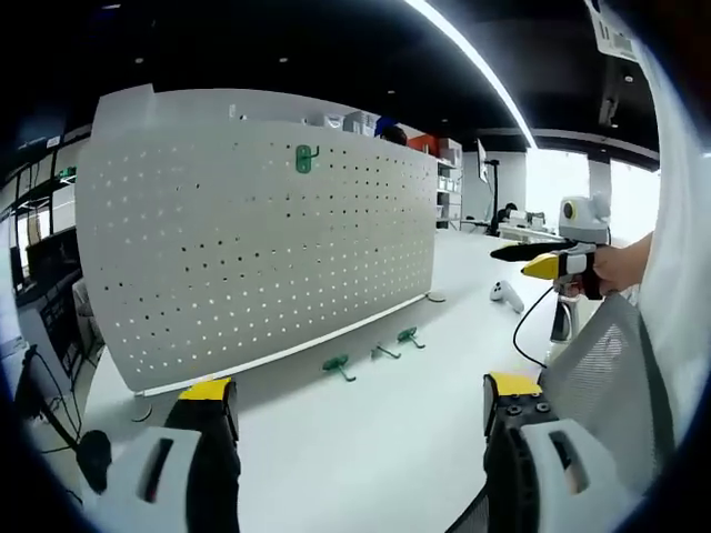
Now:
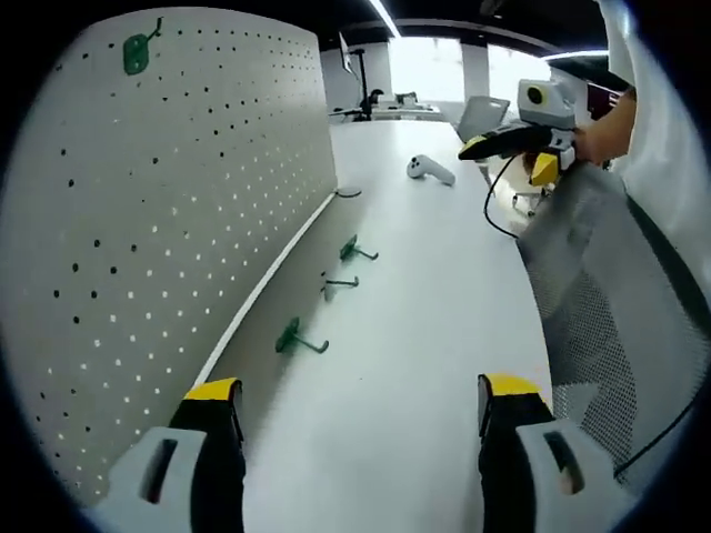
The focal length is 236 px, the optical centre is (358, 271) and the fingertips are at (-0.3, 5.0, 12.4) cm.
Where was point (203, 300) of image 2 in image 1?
[284, 322]
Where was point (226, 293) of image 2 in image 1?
[301, 327]
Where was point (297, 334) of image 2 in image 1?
[341, 366]
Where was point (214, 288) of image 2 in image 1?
[295, 320]
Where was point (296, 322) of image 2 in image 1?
[345, 358]
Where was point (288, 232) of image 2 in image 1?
[363, 313]
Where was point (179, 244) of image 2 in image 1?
[285, 284]
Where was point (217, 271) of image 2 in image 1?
[302, 312]
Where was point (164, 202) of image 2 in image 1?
[285, 257]
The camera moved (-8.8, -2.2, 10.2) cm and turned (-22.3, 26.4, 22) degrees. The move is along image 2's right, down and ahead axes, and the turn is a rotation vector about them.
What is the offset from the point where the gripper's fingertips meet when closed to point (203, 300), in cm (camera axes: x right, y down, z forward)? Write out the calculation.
Match in image 1: (284, 322)
Lens distortion: too large to triangulate
Depth ≈ 20.2 cm
Right of the camera ≈ -15.9 cm
Down from the camera ≈ 3.0 cm
Offset = (right, down, depth) − fingertips = (-15.9, 3.0, 20.2) − (-0.3, 5.0, 12.4) = (-15.6, -2.0, 7.8) cm
If I closed now, would that point be between the fingertips? no
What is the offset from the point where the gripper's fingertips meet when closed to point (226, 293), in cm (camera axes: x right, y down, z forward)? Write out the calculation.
Match in image 1: (301, 327)
Lens distortion: too large to triangulate
Depth ≈ 23.4 cm
Right of the camera ≈ -14.9 cm
Down from the camera ≈ 2.5 cm
Offset = (right, down, depth) − fingertips = (-14.9, 2.5, 23.4) − (-0.3, 5.0, 12.4) = (-14.6, -2.5, 11.0) cm
If I closed now, would that point be between the fingertips? no
